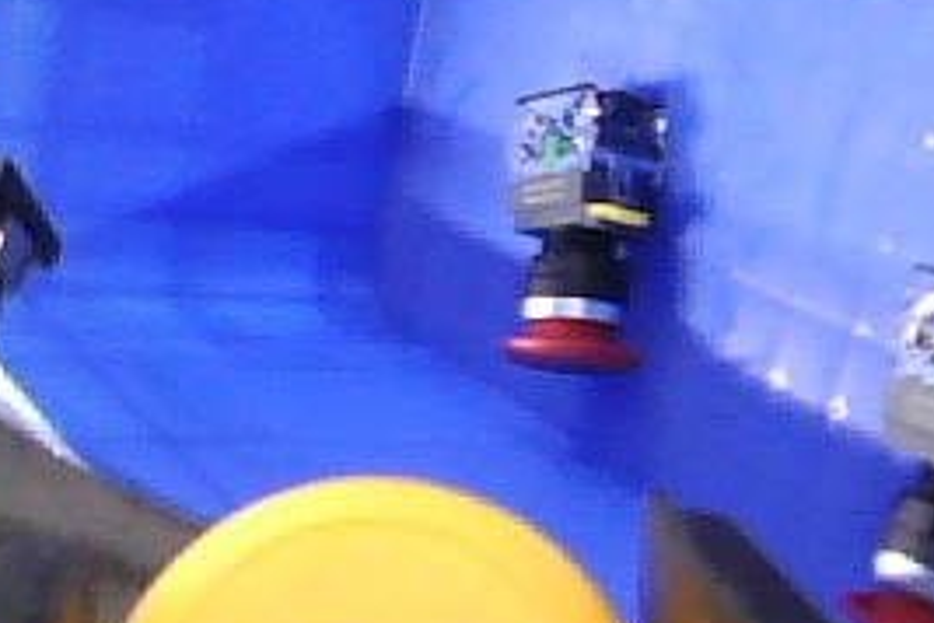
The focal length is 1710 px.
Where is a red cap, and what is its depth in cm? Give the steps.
Location: (568, 348)
Opposite edges: (505, 346), (631, 346)
Size in pixels = 631 - 505 = 126 px
Physical size ≈ 3.4 cm
Distance = focal length * physical size / size in pixels = 1710 * 3.4 / 126 = 46.1 cm
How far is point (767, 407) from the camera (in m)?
0.42
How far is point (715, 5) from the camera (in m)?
0.46
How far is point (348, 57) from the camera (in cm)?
58.2
